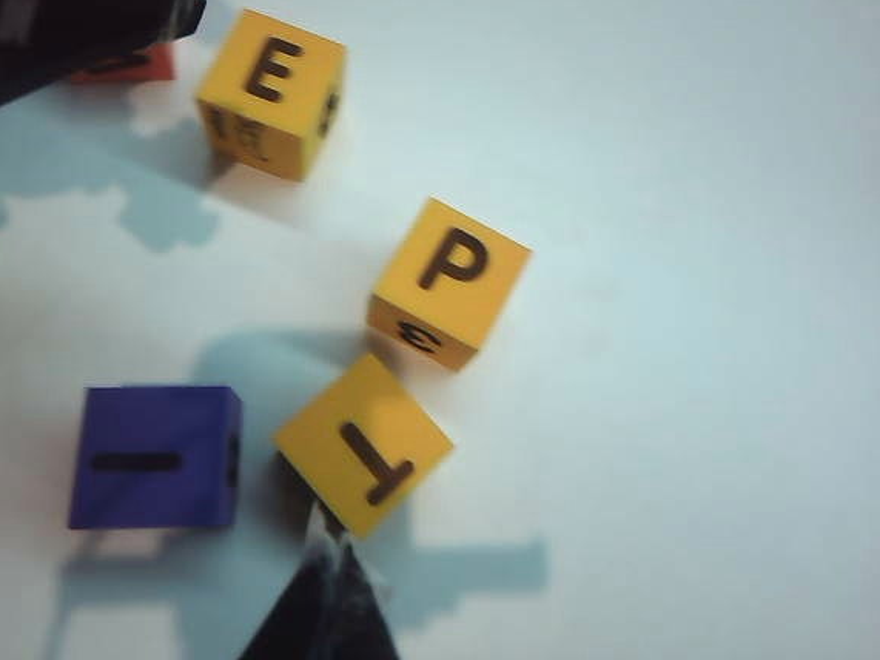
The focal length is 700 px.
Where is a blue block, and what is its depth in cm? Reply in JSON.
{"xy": [161, 447], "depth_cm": 25.5}
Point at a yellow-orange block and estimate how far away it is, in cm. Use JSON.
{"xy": [441, 293], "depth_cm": 28.4}
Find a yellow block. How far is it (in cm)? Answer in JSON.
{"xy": [362, 443], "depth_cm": 26.3}
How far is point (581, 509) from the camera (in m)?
0.313
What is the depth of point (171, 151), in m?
0.344
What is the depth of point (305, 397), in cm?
31.5
